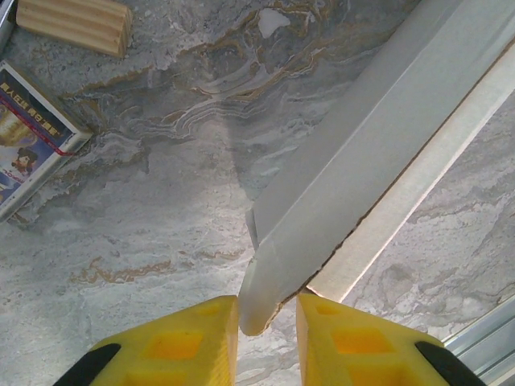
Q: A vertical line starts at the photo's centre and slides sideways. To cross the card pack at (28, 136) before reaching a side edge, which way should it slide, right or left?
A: Left
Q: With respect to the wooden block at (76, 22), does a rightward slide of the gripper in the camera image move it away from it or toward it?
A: Away from it
